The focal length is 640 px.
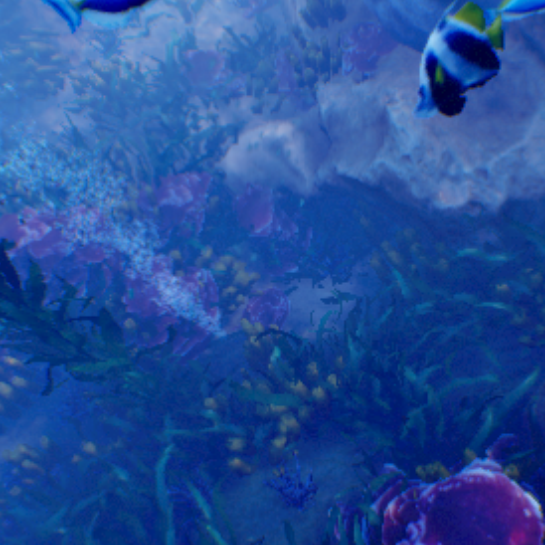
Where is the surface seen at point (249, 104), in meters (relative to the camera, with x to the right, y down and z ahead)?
(-0.32, -2.70, 10.80)

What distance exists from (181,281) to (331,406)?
2578 millimetres

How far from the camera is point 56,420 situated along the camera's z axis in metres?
8.65

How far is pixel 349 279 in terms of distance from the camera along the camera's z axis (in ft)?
29.6

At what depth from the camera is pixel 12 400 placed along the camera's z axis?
8691 mm

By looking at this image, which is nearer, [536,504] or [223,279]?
[536,504]

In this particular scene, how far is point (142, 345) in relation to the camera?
27.0 feet

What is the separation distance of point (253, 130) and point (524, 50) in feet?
13.5

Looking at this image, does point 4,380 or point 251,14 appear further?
point 251,14

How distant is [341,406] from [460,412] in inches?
55.0

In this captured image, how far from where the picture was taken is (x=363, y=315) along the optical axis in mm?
8095

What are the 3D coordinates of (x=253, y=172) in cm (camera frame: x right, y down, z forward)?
(-24, -145, 972)

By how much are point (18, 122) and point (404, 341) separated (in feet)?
26.6

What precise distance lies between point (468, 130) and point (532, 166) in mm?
958

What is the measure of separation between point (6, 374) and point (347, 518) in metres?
5.32

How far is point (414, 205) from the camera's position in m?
7.76

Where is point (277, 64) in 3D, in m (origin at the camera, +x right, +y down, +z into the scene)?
(0.13, -3.36, 10.83)

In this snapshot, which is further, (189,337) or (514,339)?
(189,337)

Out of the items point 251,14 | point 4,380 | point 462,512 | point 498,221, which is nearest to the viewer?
point 462,512

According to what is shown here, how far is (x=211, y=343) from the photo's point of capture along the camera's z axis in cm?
871

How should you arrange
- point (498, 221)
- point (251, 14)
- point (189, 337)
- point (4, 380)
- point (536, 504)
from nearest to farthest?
point (536, 504) → point (498, 221) → point (189, 337) → point (4, 380) → point (251, 14)

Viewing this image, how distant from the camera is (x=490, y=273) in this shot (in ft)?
24.0

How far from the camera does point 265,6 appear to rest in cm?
1203
